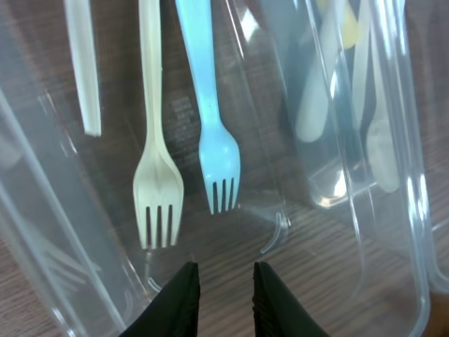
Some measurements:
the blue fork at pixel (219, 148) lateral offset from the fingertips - 0.5 cm to the left
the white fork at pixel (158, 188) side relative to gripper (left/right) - left
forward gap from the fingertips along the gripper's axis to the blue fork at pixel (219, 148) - 9.9 cm
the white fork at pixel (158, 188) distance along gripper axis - 7.3 cm
